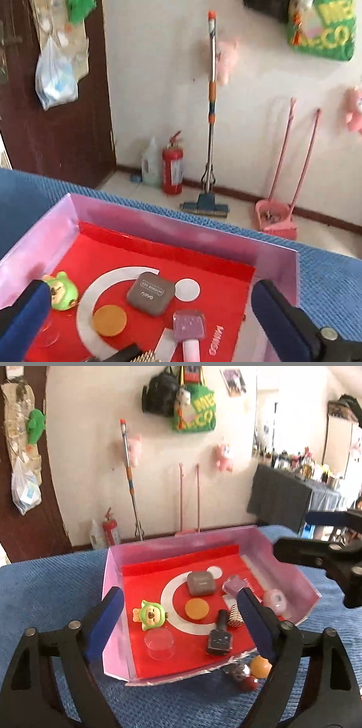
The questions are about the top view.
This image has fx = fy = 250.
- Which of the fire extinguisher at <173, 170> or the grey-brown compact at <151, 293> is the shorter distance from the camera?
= grey-brown compact
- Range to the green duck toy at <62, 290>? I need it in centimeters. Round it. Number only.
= 26
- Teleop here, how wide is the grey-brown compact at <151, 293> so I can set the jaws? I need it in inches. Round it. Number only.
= 2
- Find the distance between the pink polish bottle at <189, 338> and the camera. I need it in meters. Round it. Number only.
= 0.23
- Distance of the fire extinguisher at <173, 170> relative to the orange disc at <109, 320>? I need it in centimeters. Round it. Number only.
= 123
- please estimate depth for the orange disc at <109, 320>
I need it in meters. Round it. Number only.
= 0.25
